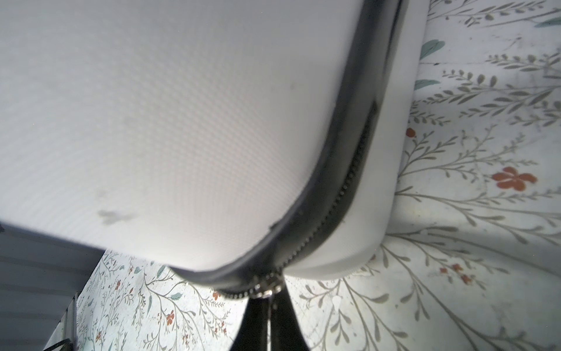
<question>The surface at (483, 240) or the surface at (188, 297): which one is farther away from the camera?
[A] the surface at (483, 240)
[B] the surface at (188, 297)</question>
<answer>B</answer>
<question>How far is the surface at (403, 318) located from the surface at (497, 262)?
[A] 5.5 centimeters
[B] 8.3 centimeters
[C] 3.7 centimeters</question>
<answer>A</answer>
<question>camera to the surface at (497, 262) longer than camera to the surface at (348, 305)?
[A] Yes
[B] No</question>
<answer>B</answer>
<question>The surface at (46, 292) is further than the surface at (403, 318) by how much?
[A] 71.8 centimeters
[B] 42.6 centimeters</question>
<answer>B</answer>
